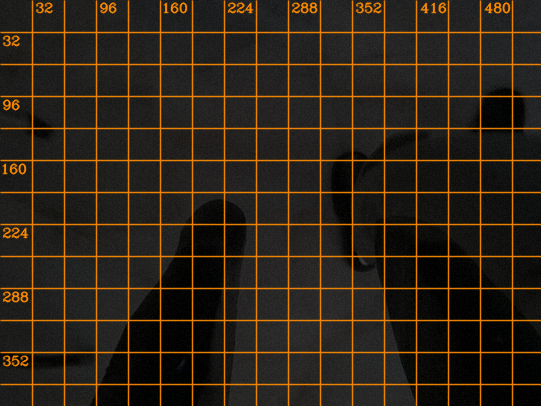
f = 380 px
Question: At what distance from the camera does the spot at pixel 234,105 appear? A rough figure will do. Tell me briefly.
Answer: That's 580 mm.

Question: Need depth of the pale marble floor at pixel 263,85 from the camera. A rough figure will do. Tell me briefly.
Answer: Close to 572 mm.

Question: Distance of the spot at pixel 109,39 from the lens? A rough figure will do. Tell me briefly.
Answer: It's about 567 mm away.

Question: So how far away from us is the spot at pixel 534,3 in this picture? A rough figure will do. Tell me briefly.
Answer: 537 mm.

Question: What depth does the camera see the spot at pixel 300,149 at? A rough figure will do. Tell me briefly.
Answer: About 592 mm.

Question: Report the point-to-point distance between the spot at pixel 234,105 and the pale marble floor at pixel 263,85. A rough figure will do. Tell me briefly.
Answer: roughly 52 mm

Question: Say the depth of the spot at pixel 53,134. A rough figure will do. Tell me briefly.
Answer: Close to 602 mm.

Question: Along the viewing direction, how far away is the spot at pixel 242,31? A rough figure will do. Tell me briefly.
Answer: Roughly 556 mm from the viewpoint.

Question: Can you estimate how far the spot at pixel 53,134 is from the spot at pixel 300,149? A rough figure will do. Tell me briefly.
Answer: Somewhere around 387 mm.

